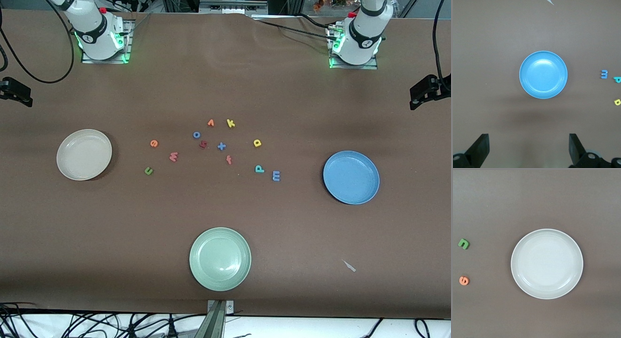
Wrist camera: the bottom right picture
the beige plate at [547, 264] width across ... 20.0cm
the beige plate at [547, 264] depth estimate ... 55.4cm
